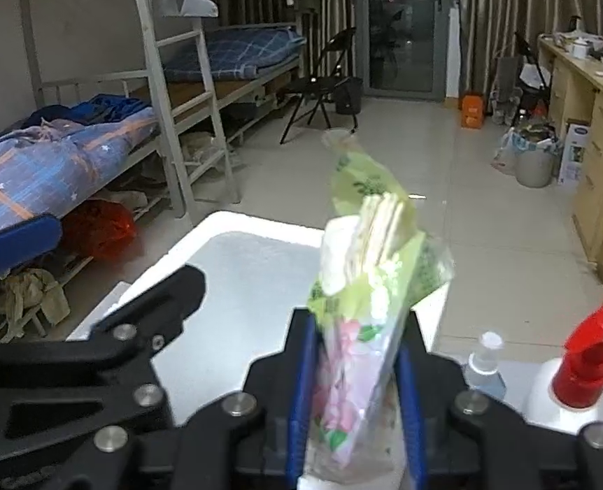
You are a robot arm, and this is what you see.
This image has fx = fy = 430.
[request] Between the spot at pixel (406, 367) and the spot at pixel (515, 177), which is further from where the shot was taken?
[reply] the spot at pixel (515, 177)
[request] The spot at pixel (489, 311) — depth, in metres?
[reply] around 1.45 metres
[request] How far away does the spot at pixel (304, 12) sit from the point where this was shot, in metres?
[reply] around 3.20 metres
